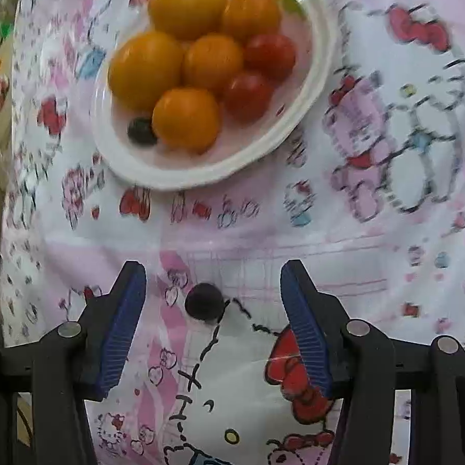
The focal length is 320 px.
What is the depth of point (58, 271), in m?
0.240
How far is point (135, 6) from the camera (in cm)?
28.7
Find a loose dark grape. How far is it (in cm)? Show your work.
Position in the image: (204, 301)
Opposite edges: (186, 296), (224, 308)
Size in pixels = √((224 - 186)² + (308 - 296)²) = 40 px
Real size ≈ 2.4 cm
Depth = focal length · real size / size in pixels = 320 · 2.4 / 40 = 19.2 cm
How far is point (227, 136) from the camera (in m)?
0.205
